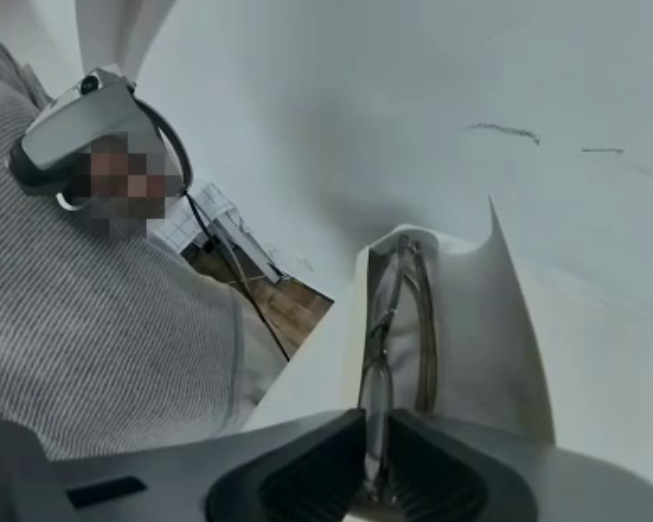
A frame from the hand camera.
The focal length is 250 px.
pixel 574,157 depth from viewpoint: 0.205m.
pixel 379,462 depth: 0.088m.
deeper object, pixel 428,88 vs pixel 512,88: Pixel 428,88.
